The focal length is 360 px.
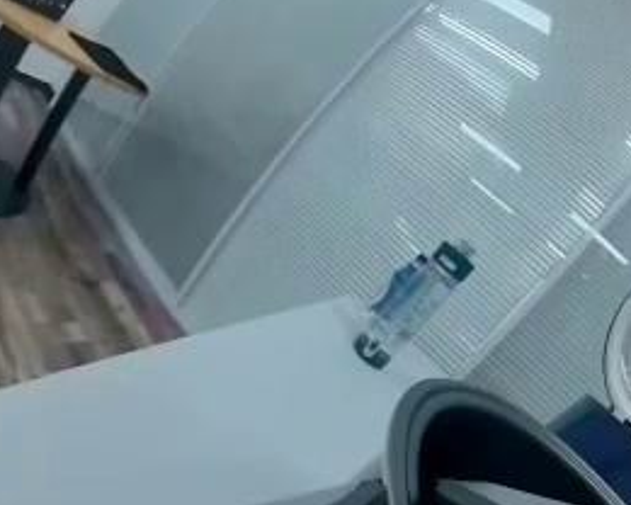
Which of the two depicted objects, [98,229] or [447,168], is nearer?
[447,168]

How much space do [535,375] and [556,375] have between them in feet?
0.244

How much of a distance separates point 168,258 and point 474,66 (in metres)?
1.557

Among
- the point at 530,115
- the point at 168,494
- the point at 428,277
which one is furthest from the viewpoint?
the point at 530,115

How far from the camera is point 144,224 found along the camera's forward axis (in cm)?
188.4

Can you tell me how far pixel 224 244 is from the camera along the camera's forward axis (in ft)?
5.325

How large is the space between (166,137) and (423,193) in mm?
1371

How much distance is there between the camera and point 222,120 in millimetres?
1745

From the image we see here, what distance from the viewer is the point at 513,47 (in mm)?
1197

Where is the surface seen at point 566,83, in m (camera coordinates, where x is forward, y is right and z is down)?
(1.088, 0.865, -0.648)

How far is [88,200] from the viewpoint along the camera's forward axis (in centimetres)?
201.2

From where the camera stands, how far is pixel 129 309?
1526 mm

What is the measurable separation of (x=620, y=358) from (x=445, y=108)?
113.0cm

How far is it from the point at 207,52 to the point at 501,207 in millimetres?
1674

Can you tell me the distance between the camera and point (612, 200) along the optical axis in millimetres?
963

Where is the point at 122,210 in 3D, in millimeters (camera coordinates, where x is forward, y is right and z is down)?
(1985, -1044, -241)

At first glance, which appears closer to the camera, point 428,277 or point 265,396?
point 265,396

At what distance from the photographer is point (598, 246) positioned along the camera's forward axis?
972mm

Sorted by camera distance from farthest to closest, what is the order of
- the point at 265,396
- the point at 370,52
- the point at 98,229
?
the point at 98,229 → the point at 370,52 → the point at 265,396

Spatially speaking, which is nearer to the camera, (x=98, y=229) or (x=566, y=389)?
(x=566, y=389)

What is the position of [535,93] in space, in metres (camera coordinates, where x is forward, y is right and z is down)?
(1.136, 0.755, -0.603)

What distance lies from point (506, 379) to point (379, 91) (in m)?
1.184

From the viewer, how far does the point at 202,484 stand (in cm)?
22.4
